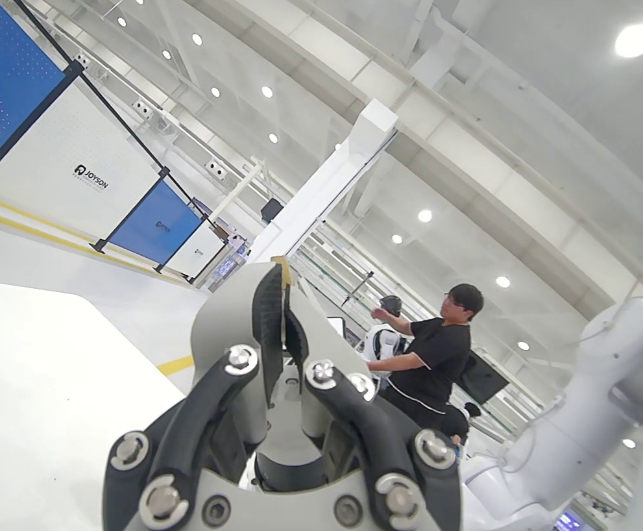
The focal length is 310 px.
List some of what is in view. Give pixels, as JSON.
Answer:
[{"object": "key", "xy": [288, 274]}]

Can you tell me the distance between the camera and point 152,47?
5.92m

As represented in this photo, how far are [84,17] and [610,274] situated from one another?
31.463ft

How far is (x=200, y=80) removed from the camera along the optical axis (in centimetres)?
598.4

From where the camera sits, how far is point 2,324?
0.35 m

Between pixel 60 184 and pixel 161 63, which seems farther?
pixel 161 63

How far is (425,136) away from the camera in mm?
3654

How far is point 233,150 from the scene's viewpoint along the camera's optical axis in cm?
617.5

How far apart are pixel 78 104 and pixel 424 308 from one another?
19.551 ft

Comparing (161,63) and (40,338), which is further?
(161,63)

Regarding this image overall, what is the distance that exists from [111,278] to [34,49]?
5.781 ft

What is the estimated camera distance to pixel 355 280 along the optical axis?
6.31 m

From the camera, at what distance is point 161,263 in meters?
4.43

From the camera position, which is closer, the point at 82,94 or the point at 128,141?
the point at 82,94

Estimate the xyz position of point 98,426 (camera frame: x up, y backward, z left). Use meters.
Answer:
(-0.201, -0.342, 0.278)

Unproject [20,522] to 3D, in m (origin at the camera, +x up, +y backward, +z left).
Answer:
(-0.202, -0.189, 0.238)

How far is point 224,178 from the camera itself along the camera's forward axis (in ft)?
19.97

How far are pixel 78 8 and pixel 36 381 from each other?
28.728 feet
